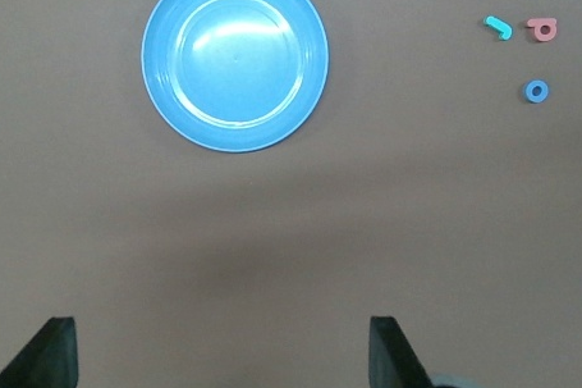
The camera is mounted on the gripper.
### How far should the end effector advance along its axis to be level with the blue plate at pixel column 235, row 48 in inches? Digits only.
15.2

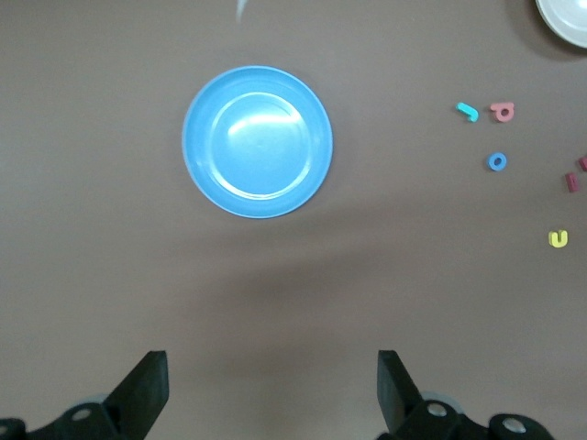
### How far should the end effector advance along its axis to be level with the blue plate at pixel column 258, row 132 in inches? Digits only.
13.2

